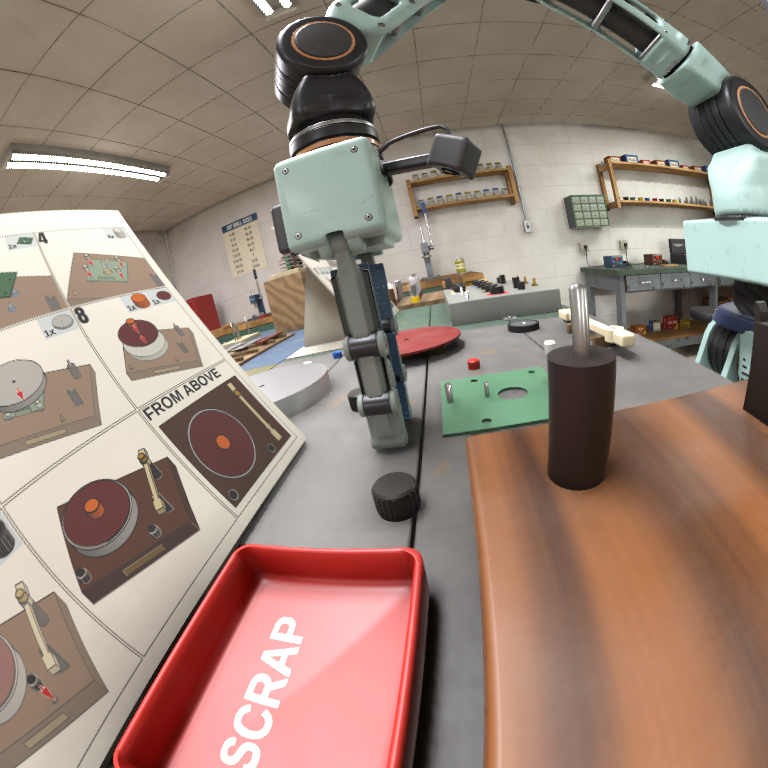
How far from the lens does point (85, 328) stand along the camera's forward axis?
145 mm

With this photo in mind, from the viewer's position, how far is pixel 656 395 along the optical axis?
0.205 metres

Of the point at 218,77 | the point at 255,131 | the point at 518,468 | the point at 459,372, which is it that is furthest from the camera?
the point at 255,131

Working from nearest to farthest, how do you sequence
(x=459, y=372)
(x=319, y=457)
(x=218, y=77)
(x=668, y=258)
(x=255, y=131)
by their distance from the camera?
(x=319, y=457) < (x=459, y=372) < (x=218, y=77) < (x=255, y=131) < (x=668, y=258)

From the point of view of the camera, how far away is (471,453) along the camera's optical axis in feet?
0.456

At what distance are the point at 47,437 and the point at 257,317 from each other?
9.002ft

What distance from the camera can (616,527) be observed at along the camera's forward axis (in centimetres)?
7.7

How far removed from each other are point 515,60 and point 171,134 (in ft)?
6.515

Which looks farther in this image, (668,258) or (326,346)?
(668,258)

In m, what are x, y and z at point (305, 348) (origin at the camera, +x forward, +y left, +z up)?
(0.708, 0.173, 0.078)

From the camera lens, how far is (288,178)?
0.522ft

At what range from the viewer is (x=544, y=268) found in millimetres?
2485

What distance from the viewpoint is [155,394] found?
17.1 centimetres

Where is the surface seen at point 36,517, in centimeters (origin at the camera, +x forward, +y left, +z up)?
(7.4, 14.7, -5.6)

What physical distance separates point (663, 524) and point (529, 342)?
373 mm

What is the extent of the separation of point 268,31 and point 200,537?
1.636 m

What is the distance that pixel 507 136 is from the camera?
211.3 centimetres

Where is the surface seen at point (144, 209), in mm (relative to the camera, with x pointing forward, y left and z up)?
(2027, 2064, 1504)

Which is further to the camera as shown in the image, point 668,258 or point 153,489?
point 668,258

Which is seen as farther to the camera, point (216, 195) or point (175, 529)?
point (216, 195)

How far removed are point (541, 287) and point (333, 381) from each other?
0.462 metres

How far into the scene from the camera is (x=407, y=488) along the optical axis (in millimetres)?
162

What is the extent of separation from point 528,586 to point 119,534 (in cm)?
16.5
